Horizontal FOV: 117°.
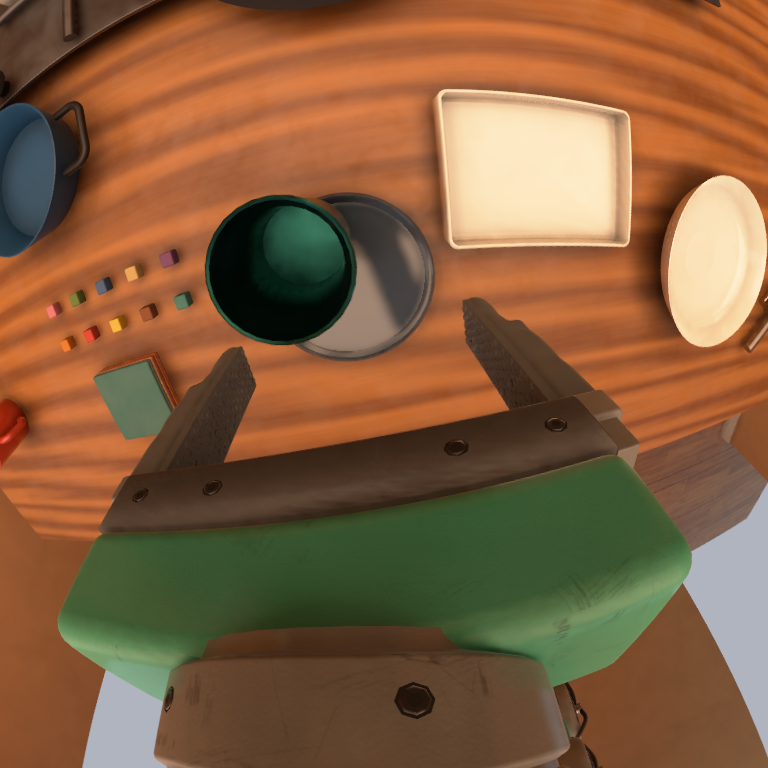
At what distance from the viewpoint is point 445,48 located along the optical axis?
0.264 m

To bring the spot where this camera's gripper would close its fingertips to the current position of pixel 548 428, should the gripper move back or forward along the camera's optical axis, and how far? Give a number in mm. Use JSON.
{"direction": "back", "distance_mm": 116}

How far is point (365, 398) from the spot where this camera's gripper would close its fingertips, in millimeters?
274

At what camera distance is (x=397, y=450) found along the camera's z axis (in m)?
0.072

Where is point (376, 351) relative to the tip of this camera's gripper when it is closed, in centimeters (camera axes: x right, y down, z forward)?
(0.6, -1.6, 23.1)

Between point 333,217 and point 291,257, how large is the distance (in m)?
0.153

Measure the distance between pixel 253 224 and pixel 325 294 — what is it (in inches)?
3.26

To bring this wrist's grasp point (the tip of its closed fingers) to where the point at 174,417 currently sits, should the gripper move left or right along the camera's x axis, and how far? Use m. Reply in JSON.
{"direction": "left", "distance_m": 0.063}

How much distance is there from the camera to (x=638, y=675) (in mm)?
2098

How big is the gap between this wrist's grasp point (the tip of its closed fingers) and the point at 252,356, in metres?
0.270

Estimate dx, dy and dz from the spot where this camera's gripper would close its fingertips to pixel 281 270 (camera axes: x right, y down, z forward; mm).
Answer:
(-87, -93, 168)

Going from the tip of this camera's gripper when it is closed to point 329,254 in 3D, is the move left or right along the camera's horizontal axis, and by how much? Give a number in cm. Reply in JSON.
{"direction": "left", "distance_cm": 3.8}

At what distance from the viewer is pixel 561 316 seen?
0.419m

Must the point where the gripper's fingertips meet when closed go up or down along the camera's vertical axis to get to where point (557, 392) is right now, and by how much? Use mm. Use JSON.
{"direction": "down", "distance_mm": 22}

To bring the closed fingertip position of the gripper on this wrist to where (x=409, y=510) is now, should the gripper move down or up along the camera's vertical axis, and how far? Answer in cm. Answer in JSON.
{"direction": "down", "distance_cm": 4.0}

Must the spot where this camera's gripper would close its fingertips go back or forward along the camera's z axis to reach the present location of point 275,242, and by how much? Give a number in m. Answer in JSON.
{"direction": "forward", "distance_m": 0.154}

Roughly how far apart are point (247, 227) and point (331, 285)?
0.296ft

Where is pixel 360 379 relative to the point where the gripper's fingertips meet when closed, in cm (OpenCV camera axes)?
(-1.3, 1.5, 25.8)

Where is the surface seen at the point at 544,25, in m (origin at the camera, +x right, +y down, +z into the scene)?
(0.172, -0.384, 0.244)

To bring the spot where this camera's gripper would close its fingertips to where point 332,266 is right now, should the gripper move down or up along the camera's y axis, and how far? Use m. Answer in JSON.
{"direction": "up", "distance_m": 0.095}
